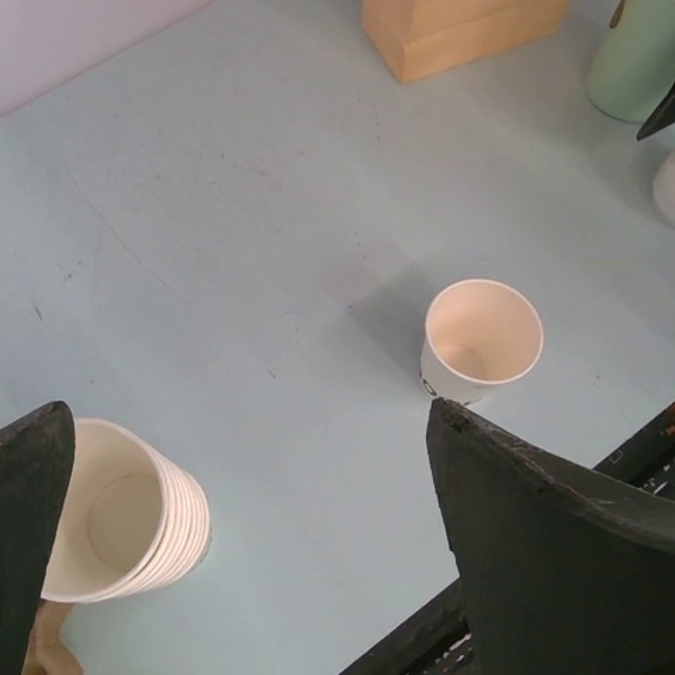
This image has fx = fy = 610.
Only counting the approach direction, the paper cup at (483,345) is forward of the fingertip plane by 0.26m.
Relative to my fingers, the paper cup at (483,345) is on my right.
